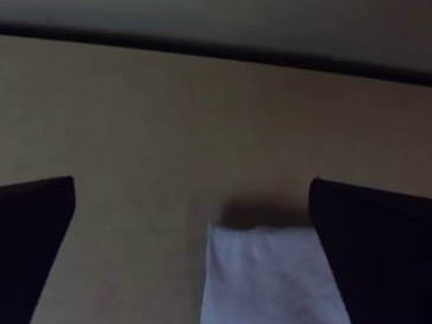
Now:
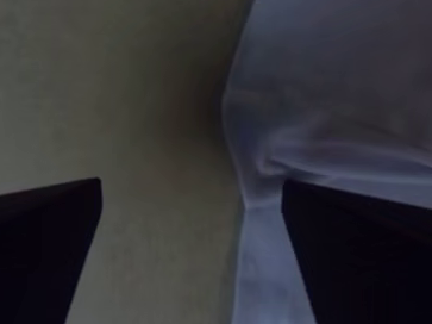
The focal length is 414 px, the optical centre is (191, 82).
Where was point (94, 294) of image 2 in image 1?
out of view
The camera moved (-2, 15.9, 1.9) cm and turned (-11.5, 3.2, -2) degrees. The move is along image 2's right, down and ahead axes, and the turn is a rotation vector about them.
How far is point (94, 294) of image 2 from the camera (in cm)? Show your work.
Match in image 1: out of view, so can't triangulate
Estimated depth ≈ 13.3 cm
